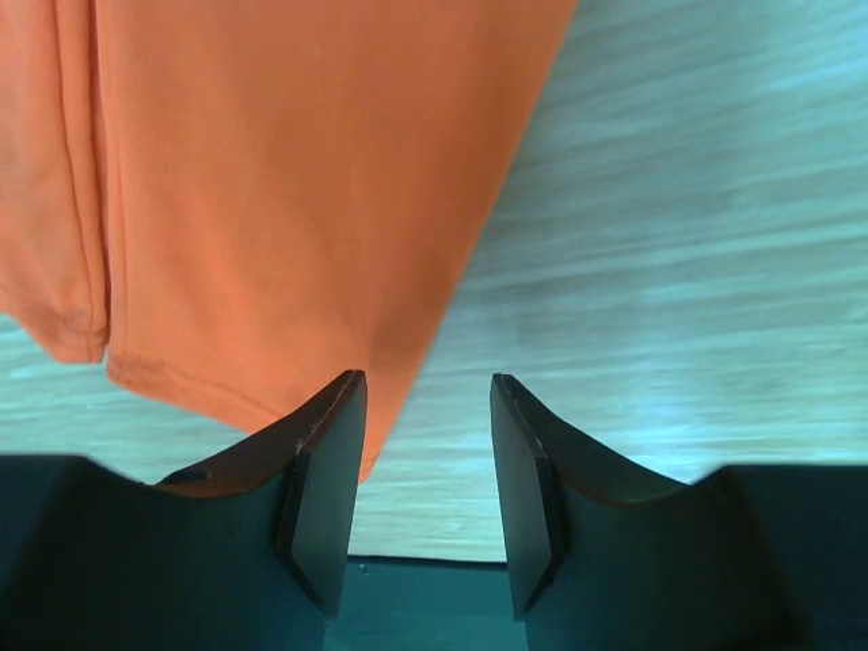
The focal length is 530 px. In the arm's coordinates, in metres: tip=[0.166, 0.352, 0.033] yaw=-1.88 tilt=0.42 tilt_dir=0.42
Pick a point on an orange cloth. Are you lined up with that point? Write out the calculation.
Orange cloth: at (251, 189)
Where the gripper would land: (446, 347)
Offset right in the image: about -0.057 m
Offset up in the image: about 0.047 m
Image right, in the arm's axes = (cos(yaw), sin(yaw)) = (cos(-1.88), sin(-1.88)) = (-0.304, -0.953)
Image up, in the arm's axes = (-sin(yaw), cos(yaw)) = (0.953, -0.304)
Move = offset right * image right + offset up * image up = -0.057 * (-0.304, -0.953) + 0.047 * (0.953, -0.304) = (0.062, 0.040) m
New position = tip + move = (0.166, 0.352) + (0.062, 0.040) = (0.228, 0.392) m
Distance to move = sqrt(0.062^2 + 0.040^2) = 0.074 m
Lined up (within 0.02 m)? 0.074 >= 0.02, so no
